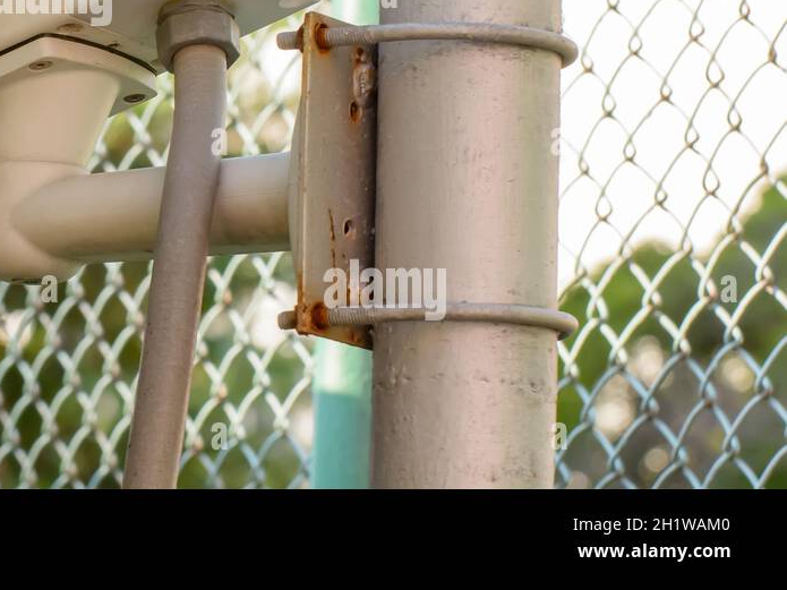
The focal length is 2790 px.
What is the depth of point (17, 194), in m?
1.277
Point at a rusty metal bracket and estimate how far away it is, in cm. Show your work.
Location: (332, 173)
Opposite edges: (326, 335), (335, 20)
Span in the image = sqrt((335 - 326)^2 + (335 - 20)^2) = 315 px
Physical span: about 12.5 cm
Distance from the camera = focal length * physical span / span in the image = 2790 * 12.5 / 315 = 110.7 cm
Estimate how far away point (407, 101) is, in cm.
109.0
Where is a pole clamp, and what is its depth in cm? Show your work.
Location: (438, 35)
Opposite edges: (276, 35), (574, 41)
Span in the image = sqrt((574 - 276)^2 + (41 - 35)^2) = 298 px
Physical span: about 11.6 cm
Distance from the camera = focal length * physical span / span in the image = 2790 * 11.6 / 298 = 108.6 cm
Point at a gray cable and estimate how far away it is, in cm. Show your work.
Location: (177, 270)
Opposite edges: (150, 486), (207, 49)
Span in the image = sqrt((207 - 150)^2 + (486 - 49)^2) = 441 px
Physical span: about 18.3 cm
Distance from the camera = focal length * physical span / span in the image = 2790 * 18.3 / 441 = 115.8 cm
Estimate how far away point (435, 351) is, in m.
1.062
